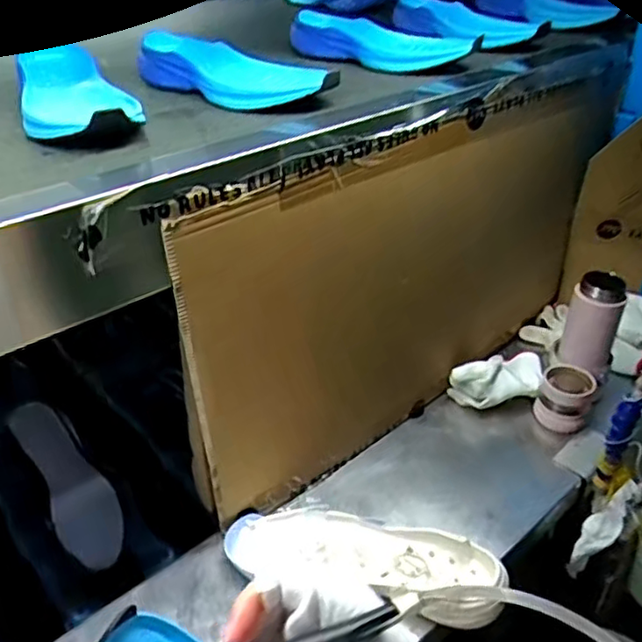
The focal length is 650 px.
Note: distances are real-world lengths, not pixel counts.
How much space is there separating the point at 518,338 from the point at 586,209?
227 millimetres

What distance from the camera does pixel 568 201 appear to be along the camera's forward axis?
1027 millimetres

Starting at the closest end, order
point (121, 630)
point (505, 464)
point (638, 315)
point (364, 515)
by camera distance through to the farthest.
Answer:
point (121, 630) → point (364, 515) → point (505, 464) → point (638, 315)

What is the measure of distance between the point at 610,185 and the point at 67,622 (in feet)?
2.988

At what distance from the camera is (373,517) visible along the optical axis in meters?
0.742

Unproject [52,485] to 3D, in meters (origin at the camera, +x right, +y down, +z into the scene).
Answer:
(-0.325, 0.199, 0.788)

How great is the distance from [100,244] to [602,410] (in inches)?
31.04

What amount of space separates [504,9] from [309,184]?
0.730 metres

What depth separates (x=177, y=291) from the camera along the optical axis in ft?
1.781

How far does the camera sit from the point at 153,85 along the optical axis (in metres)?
0.723

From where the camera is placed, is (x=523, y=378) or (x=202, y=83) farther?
(x=523, y=378)

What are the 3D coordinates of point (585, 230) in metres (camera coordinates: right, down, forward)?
(0.423, -0.145, 1.042)

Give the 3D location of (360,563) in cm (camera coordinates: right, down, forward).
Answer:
(4.2, 25.5, 68.5)

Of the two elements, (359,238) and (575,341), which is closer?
(359,238)

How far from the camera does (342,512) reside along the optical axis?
2.367ft

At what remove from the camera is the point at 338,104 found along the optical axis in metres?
0.660

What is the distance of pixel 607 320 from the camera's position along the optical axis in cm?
84.1

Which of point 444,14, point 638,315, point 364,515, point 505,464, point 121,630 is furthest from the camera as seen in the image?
point 638,315

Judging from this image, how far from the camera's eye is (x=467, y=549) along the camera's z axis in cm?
67.7

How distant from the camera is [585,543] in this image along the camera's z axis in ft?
2.732

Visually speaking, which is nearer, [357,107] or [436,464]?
[357,107]

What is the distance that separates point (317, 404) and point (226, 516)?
174 millimetres

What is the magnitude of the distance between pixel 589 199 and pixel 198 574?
77.3 centimetres
